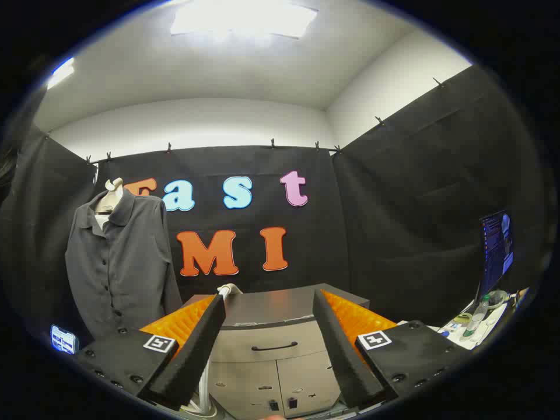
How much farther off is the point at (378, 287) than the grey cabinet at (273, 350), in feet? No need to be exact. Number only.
2
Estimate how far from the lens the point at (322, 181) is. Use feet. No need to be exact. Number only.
5
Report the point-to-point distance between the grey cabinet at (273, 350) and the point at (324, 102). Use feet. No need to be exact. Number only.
10
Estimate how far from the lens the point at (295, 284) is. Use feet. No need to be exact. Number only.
4
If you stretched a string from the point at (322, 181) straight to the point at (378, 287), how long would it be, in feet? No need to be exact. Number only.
3
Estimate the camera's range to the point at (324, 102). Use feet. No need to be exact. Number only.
8
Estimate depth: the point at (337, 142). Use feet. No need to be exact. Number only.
7
